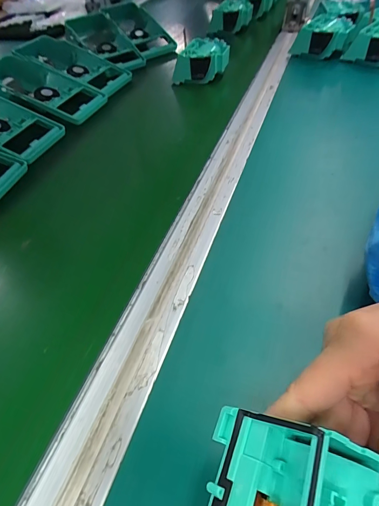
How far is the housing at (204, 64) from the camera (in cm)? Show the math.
Opposite edges: (175, 62), (228, 62)
Physical span: about 8.1 cm
Apparent span = 228 - 175 = 53 px
Focal length: about 320 px
Depth = focal length * physical span / apparent span = 320 * 8.1 / 53 = 48.9 cm
